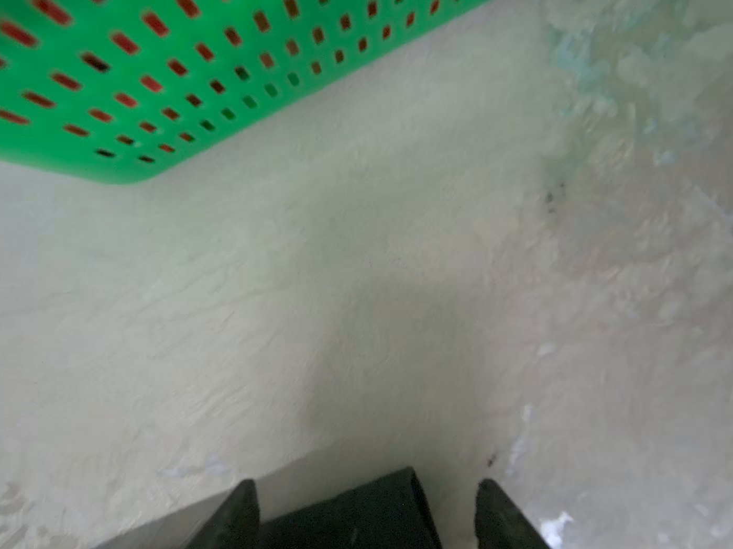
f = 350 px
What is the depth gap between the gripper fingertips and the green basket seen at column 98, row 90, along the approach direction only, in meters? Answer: Approx. 0.029 m
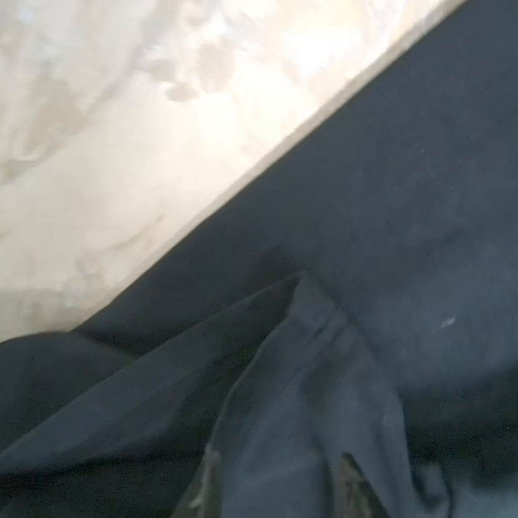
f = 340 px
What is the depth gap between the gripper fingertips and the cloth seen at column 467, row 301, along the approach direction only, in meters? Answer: Approx. 0.050 m
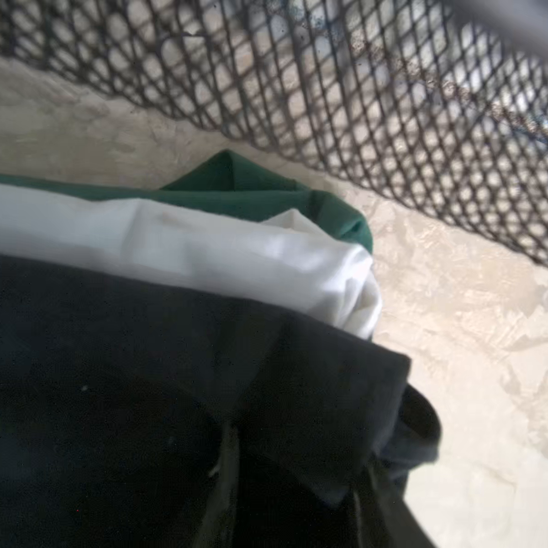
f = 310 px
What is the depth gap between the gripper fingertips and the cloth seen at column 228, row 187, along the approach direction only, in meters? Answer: Approx. 0.076 m
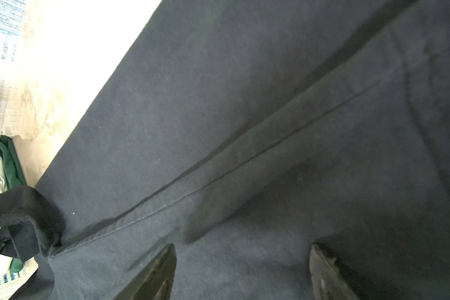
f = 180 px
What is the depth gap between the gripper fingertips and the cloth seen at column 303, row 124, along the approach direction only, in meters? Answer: Approx. 0.025 m
